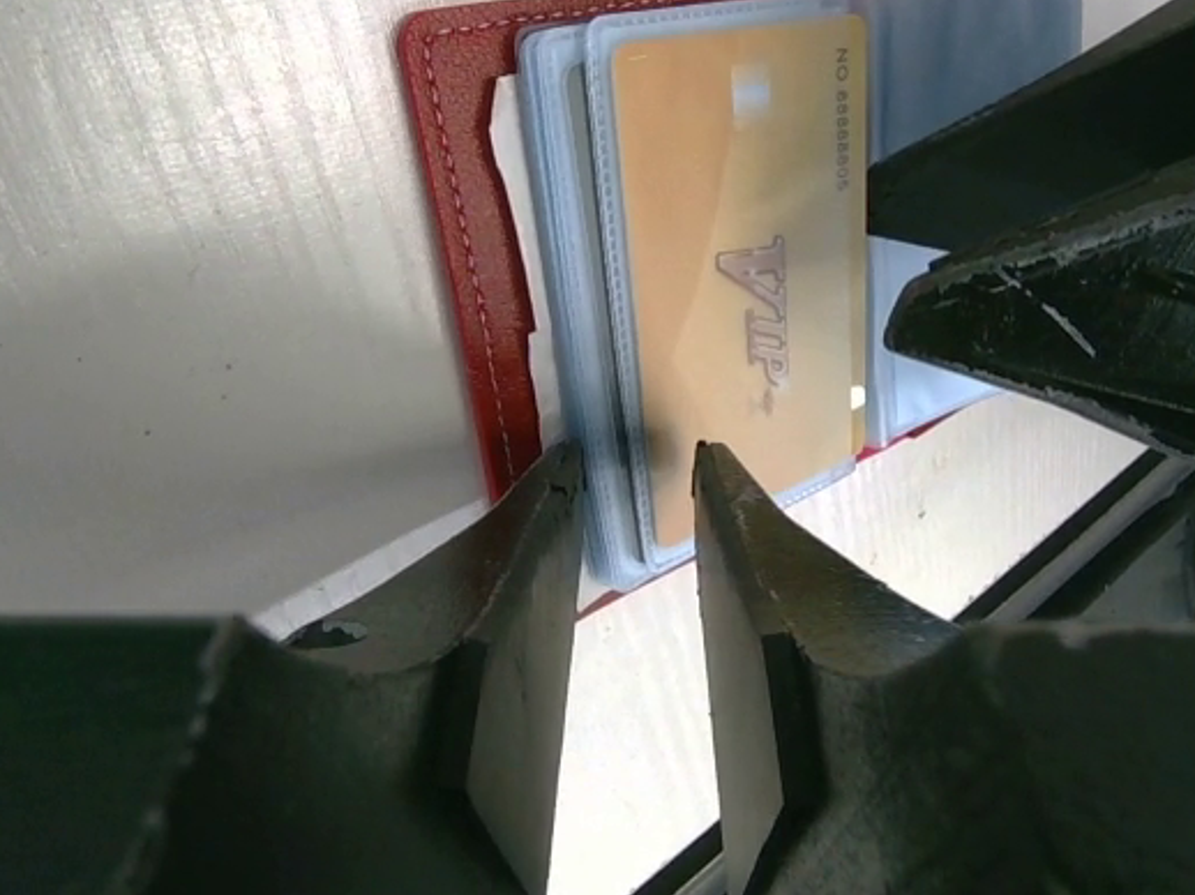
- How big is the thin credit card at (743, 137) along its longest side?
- Approximately 83 mm.
